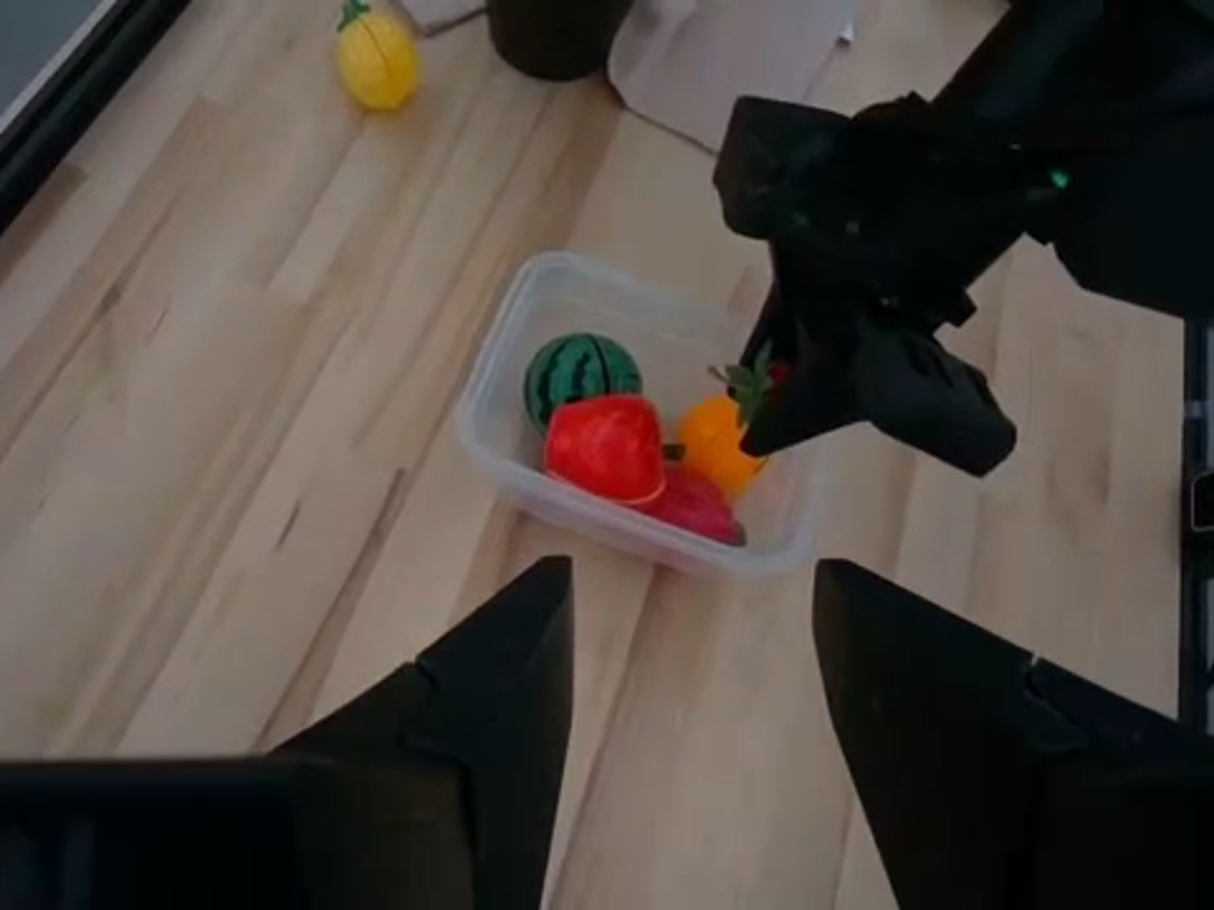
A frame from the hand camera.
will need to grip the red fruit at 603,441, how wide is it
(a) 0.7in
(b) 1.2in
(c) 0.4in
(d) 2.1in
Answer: d
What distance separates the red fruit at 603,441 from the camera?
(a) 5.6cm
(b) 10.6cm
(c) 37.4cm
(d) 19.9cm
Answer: c
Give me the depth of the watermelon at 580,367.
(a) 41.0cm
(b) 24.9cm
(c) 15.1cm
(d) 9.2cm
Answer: a
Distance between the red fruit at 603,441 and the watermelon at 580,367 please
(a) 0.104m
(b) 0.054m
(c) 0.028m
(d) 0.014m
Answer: b
